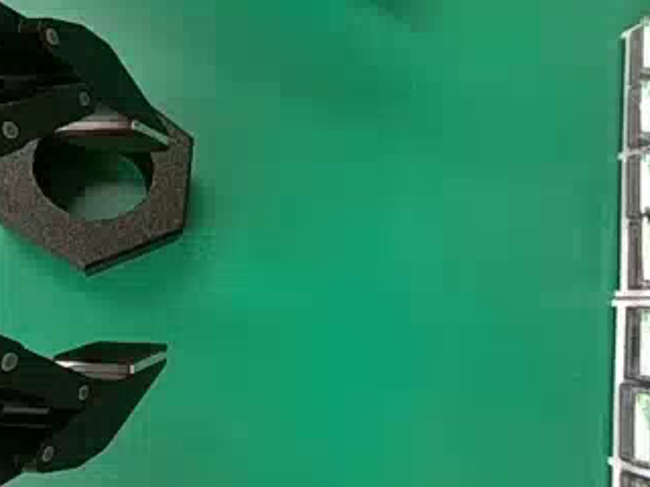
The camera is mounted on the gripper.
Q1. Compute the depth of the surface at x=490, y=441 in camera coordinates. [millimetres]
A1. 360

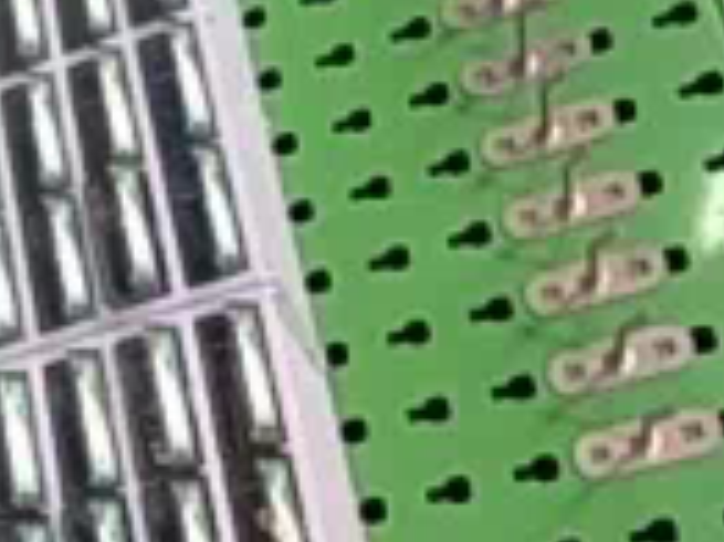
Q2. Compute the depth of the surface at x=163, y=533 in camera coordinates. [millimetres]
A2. 560

